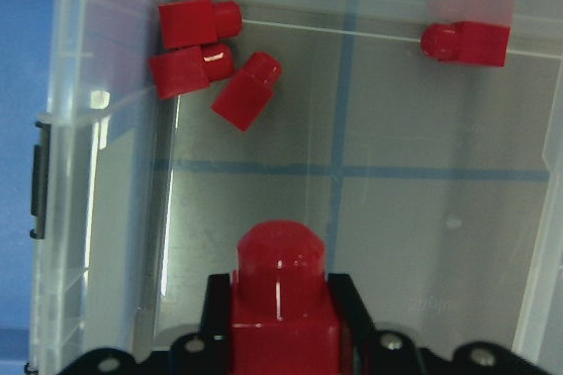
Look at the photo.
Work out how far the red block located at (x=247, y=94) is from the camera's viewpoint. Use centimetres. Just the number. 33.8
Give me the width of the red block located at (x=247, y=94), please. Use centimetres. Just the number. 3.0
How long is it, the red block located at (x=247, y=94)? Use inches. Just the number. 2.2
